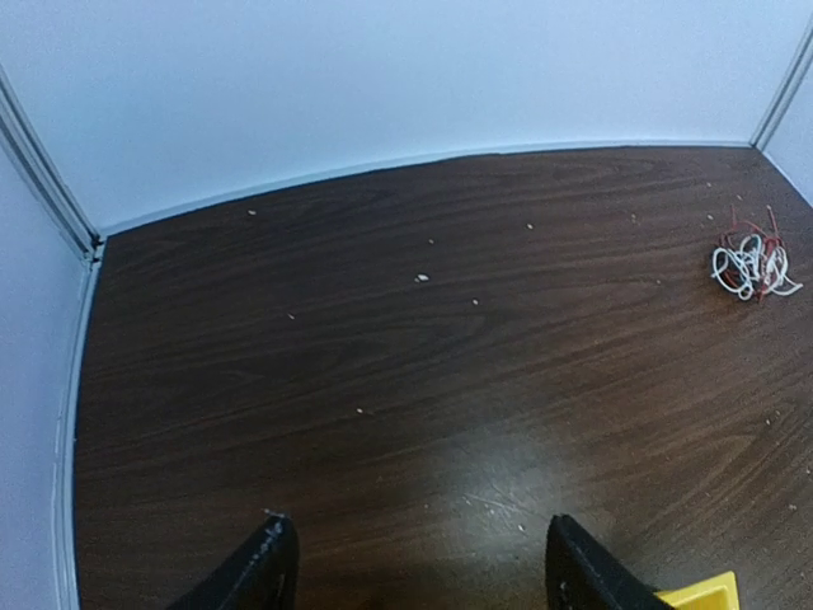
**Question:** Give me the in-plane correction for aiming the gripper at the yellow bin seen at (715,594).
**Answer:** right by 7.3 inches and down by 5.8 inches

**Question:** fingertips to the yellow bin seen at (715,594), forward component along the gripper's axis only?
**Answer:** 1.4 inches

